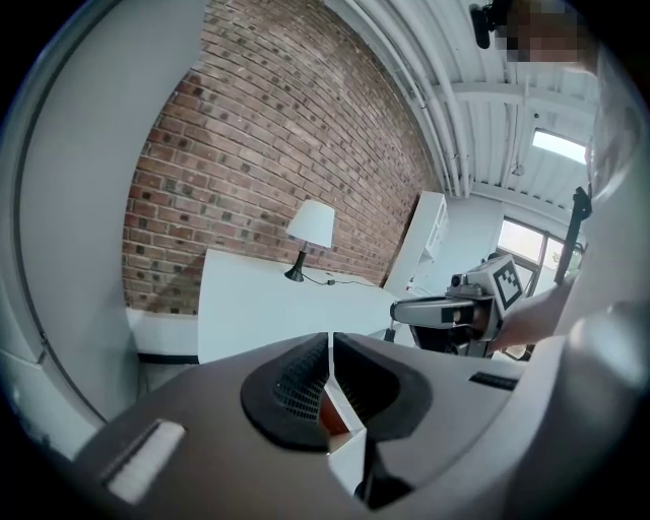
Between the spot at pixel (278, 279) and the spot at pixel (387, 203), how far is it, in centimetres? Looks like 119.5 centimetres.
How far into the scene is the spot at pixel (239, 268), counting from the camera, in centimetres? 57.8 centimetres or so.
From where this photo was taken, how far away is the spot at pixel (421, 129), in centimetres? Looks like 132.9 centimetres.
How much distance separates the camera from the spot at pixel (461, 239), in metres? Looks like 2.072 metres.
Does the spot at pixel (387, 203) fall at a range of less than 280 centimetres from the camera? yes
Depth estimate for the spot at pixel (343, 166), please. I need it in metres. I'd estimate 0.909 metres.
